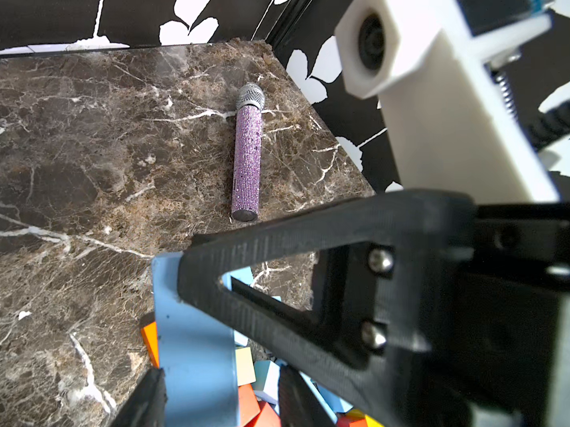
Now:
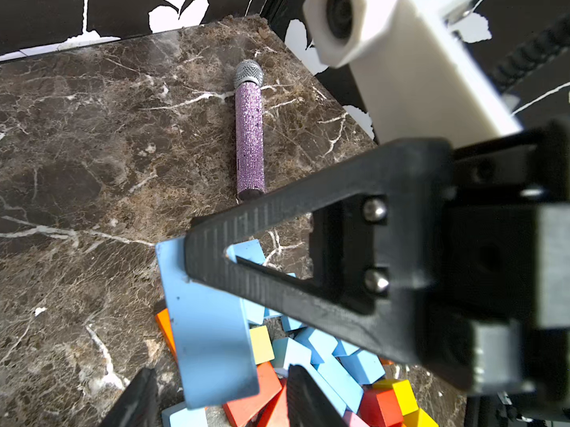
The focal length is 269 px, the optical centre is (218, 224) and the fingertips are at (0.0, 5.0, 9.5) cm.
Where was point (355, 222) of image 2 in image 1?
[359, 267]
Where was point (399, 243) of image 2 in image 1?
[402, 300]
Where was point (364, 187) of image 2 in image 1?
[373, 235]
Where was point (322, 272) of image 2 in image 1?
[320, 309]
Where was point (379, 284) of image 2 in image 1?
[376, 340]
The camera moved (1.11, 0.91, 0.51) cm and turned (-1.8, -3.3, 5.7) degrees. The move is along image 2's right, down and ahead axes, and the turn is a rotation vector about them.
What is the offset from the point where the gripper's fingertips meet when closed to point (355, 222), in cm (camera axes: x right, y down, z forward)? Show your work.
In image 1: (359, 267)
Lens distortion: small, but non-square pixels can throw off triangulation
Depth by eye ≈ 9.1 cm
Right of the camera = (x - centre x) × depth / focal length = (355 - 218) × 9.1 / 269 = 4.6 cm
Down from the camera = (y - centre y) × depth / focal length = (222 - 224) × 9.1 / 269 = -0.1 cm
Offset = (right, down, depth) - fingertips = (4.6, -0.1, 9.1) - (0.0, 5.0, 9.5) = (4.6, -5.1, -0.4) cm
Between the fingers? no
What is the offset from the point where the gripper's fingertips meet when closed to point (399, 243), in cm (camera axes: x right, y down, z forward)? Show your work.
In image 1: (402, 300)
Lens distortion: small, but non-square pixels can throw off triangulation
Depth by eye ≈ 8.2 cm
Right of the camera = (x - centre x) × depth / focal length = (399 - 218) × 8.2 / 269 = 5.5 cm
Down from the camera = (y - centre y) × depth / focal length = (243 - 224) × 8.2 / 269 = 0.6 cm
Offset = (right, down, depth) - fingertips = (5.5, 0.6, 8.2) - (0.0, 5.0, 9.5) = (5.5, -4.4, -1.3) cm
Between the fingers? no
